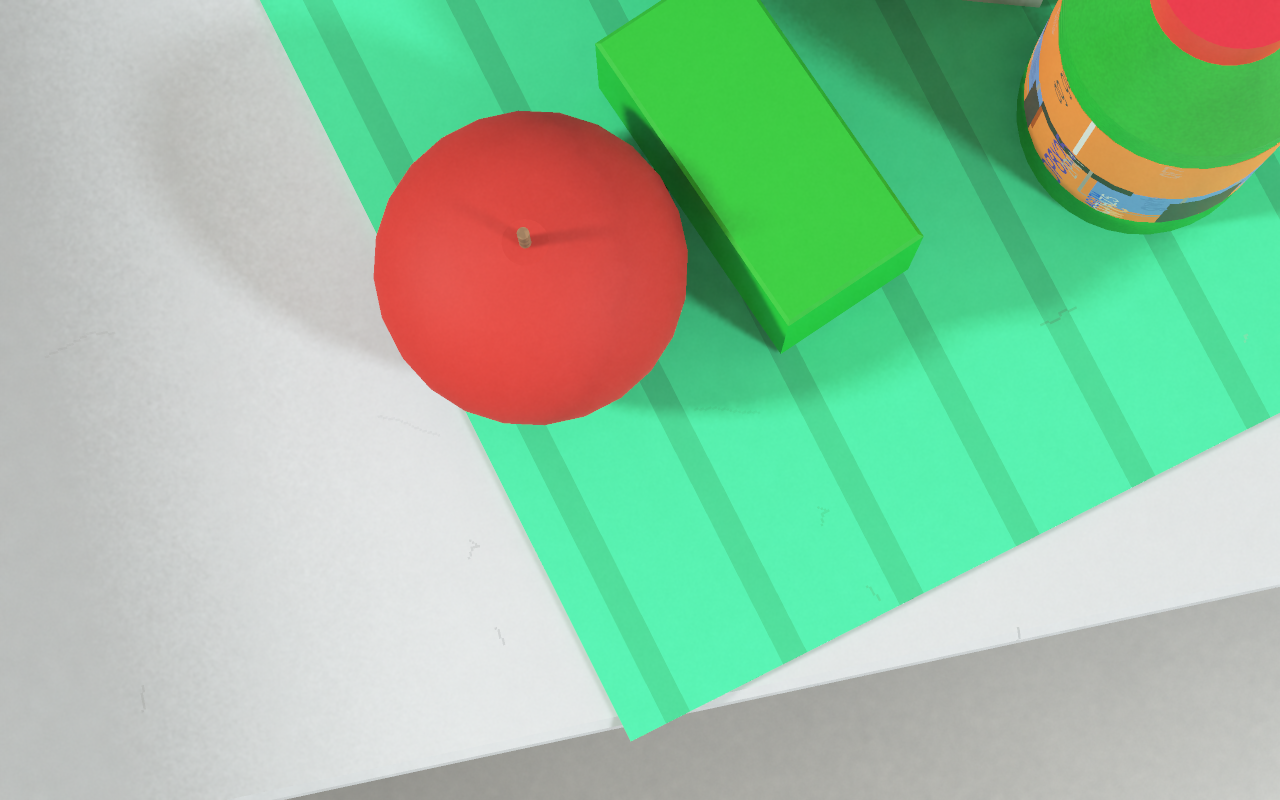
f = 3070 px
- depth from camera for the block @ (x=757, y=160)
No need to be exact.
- Maybe 64 centimetres.
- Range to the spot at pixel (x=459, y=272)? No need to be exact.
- 62 centimetres.
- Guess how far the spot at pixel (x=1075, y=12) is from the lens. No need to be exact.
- That's 60 centimetres.
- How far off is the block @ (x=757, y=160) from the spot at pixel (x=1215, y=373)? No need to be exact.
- Just about 12 centimetres.
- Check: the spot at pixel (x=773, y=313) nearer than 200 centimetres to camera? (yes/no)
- Yes
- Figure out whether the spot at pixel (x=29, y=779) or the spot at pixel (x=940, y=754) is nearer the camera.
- The spot at pixel (x=29, y=779) sits closer.
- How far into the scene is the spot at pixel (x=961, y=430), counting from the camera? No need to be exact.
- Somewhere near 68 centimetres.
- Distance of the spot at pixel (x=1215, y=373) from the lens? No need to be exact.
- The spot at pixel (x=1215, y=373) sits about 68 centimetres away.
